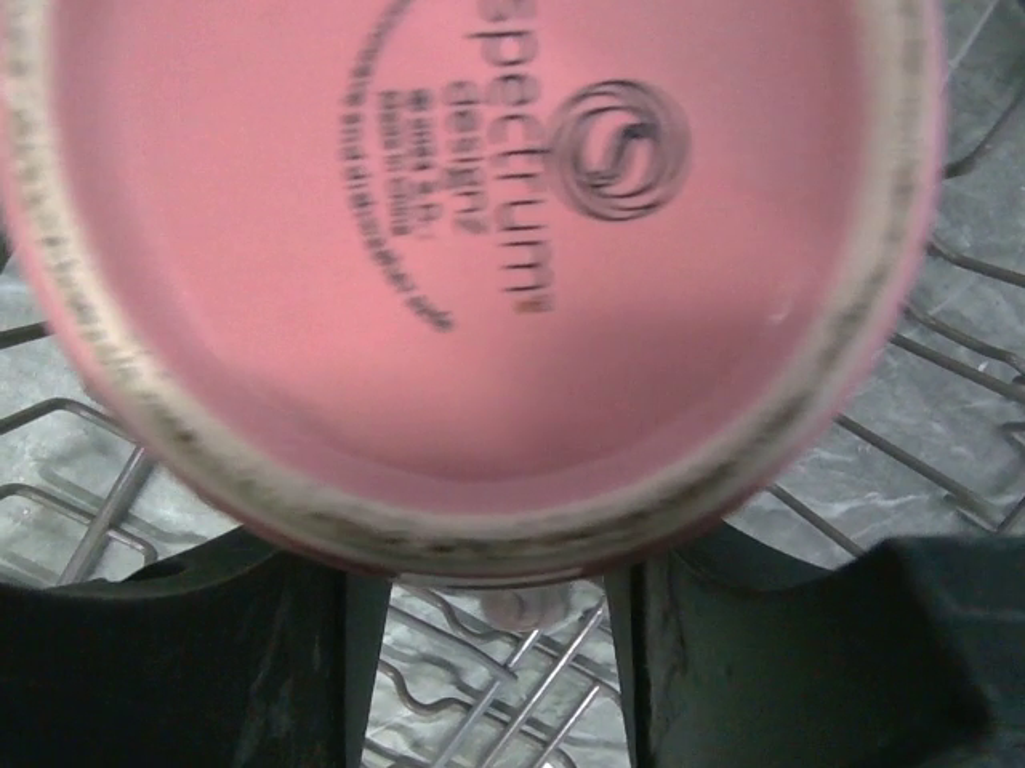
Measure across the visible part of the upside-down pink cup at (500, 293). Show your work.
Actual size ~ 7.4 cm
Edge pixels: (36, 293), (907, 293)
Size in pixels = 907 - 36 = 871 px
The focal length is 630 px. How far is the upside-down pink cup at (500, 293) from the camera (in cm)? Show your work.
Distance from the camera = focal length * actual size / size in pixels = 630 * 7.4 / 871 = 5.4 cm
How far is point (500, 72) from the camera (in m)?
0.053
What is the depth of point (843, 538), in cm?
20.9
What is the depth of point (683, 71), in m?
0.053
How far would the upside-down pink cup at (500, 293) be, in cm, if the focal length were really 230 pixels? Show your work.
Distance from the camera = focal length * actual size / size in pixels = 230 * 7.4 / 871 = 2.0 cm
